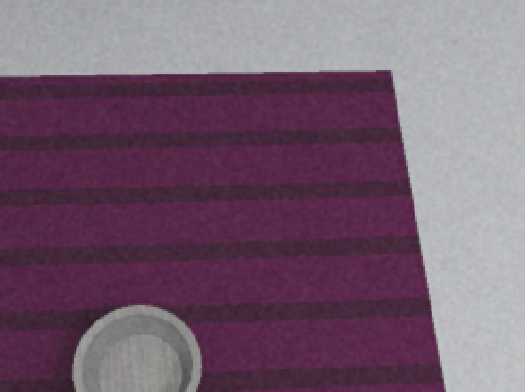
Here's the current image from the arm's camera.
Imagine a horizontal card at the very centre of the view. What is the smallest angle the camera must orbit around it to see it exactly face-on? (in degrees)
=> 28
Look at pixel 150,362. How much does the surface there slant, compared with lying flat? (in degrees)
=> 0
